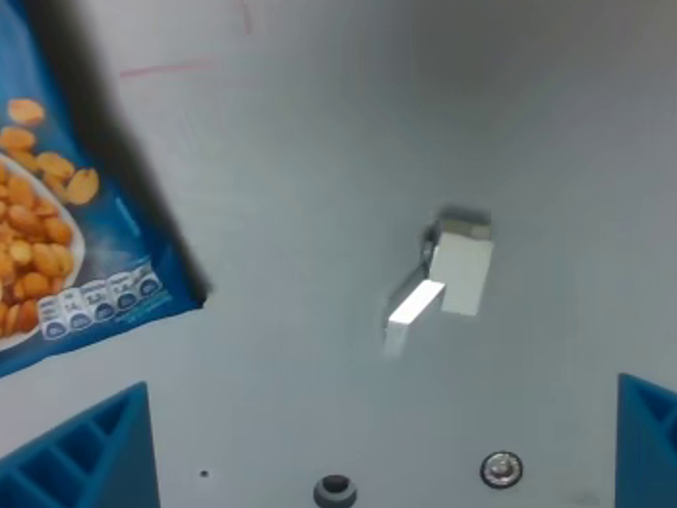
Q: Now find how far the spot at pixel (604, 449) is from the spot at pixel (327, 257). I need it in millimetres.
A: About 140 mm
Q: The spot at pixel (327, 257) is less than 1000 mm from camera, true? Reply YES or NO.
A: YES
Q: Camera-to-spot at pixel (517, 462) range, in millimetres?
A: About 473 mm
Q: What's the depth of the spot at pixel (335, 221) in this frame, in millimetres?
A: About 443 mm
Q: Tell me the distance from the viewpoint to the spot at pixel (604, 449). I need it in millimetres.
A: About 472 mm
